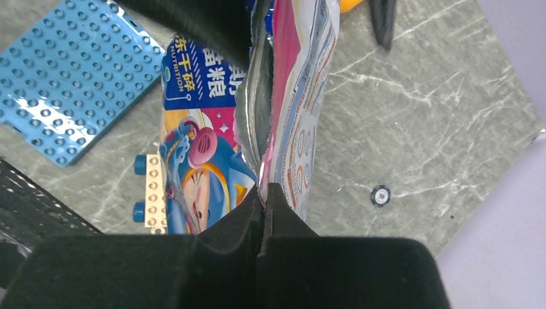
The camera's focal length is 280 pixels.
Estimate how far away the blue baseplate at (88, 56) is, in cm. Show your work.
True size ≈ 18.5 cm
Opposite edges: (16, 129), (129, 16)
Apparent size = √((129 − 16)² + (129 − 16)²) = 160 px
Depth = focal length × true size ÷ apparent size = 280 × 18.5 ÷ 160 = 32.4 cm
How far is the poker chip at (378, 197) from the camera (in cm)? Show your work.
True size ≈ 3.8 cm
Opposite edges: (373, 203), (388, 188)
Apparent size = √((388 − 373)² + (203 − 188)²) = 21 px
Depth = focal length × true size ÷ apparent size = 280 × 3.8 ÷ 21 = 50.7 cm
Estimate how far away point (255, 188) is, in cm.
12.9
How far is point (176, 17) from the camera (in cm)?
9.9
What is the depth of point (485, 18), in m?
0.52
